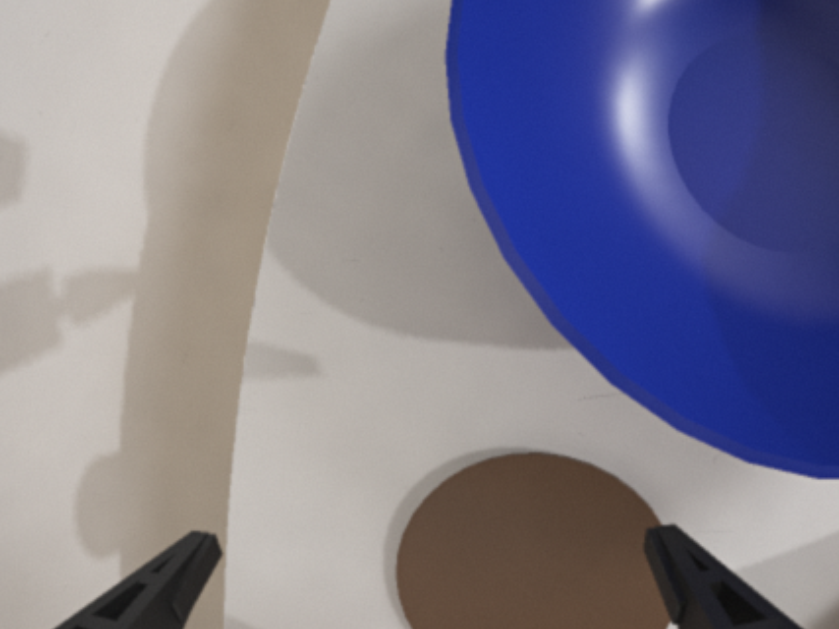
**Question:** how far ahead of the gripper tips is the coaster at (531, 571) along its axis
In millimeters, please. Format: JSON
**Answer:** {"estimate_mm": 56}

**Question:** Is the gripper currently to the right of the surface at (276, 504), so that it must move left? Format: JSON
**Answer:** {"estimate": true}

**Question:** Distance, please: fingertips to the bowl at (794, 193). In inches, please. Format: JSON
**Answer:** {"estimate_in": 6.0}

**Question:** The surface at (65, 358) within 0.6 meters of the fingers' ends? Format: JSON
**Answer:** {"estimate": true}

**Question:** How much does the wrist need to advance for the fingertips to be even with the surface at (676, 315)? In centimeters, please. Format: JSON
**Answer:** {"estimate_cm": 5.2}

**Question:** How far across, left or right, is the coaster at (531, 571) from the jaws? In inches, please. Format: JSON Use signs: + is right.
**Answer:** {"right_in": 1.1}

